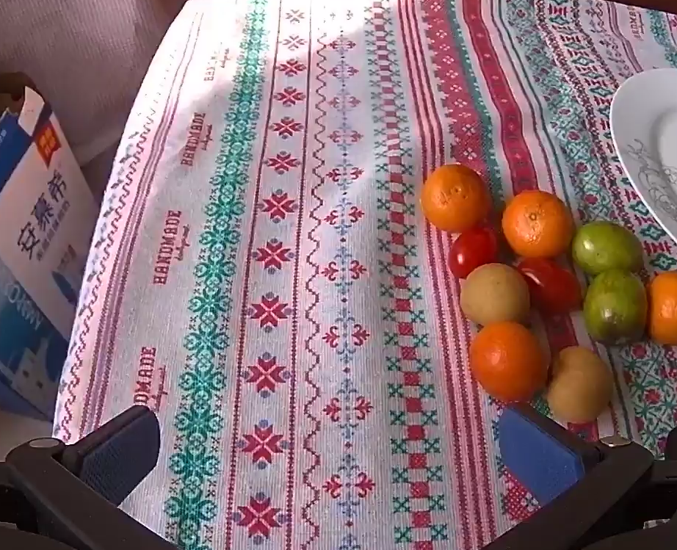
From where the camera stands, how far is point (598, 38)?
0.345 m

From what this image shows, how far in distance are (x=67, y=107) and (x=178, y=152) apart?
32.0cm

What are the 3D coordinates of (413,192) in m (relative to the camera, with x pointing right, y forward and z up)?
(0.037, 0.264, 0.040)

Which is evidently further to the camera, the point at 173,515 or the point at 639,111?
the point at 639,111

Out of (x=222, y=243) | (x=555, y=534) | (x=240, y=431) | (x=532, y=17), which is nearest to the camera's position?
(x=555, y=534)

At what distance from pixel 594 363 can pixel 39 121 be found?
47.9 cm

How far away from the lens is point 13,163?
1.347 feet

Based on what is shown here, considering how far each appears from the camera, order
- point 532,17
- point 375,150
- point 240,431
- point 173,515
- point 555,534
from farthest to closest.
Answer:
point 532,17
point 375,150
point 240,431
point 173,515
point 555,534

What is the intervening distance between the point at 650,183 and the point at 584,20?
7.03 inches

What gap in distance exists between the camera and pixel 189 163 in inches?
10.79

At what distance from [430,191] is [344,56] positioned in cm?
13.9

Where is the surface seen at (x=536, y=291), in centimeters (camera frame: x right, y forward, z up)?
(8.5, 22.4, -0.7)

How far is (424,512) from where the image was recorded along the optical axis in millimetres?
182

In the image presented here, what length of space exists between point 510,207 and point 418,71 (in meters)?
0.132

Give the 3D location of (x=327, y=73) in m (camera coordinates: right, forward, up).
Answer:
(-0.006, 0.322, 0.124)

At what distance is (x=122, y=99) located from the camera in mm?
526

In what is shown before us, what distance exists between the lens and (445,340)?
224mm

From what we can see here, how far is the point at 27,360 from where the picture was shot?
1.528 ft

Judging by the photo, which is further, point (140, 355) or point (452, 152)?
point (452, 152)

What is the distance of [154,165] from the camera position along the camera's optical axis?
274 mm

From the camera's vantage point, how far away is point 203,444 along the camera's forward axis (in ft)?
0.644
